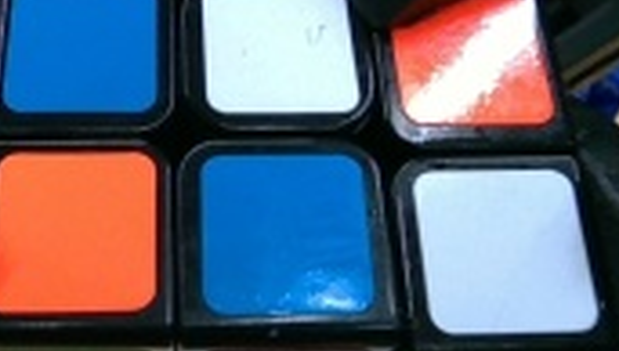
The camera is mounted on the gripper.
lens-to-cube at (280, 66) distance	0.085 metres.
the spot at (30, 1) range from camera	0.083 metres.
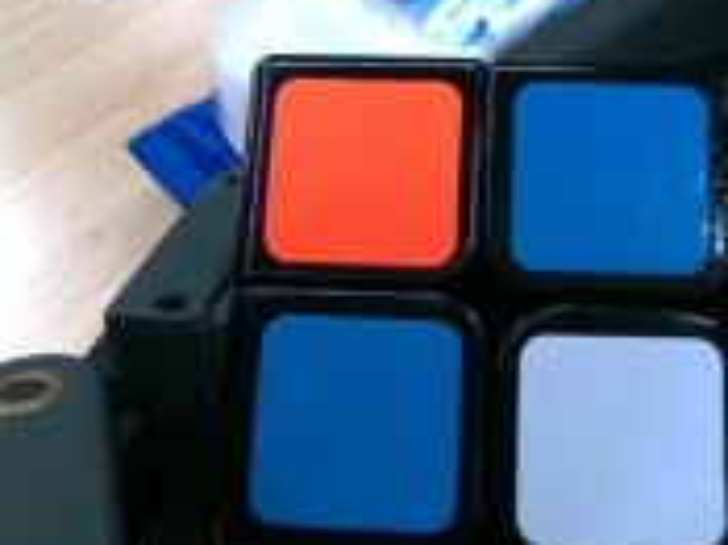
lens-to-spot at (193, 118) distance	0.292 metres.
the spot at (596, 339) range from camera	0.074 metres.
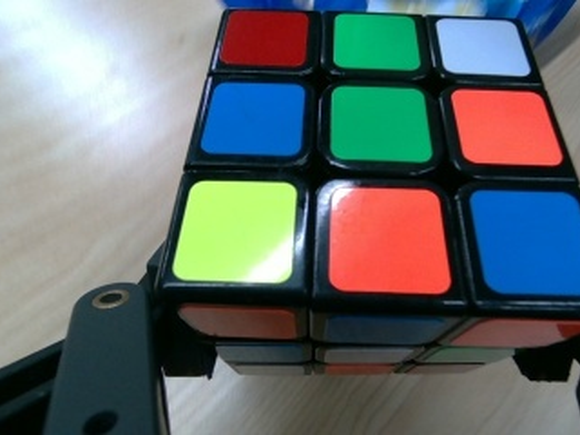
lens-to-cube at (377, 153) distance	0.062 metres.
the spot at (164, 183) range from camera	0.175 metres.
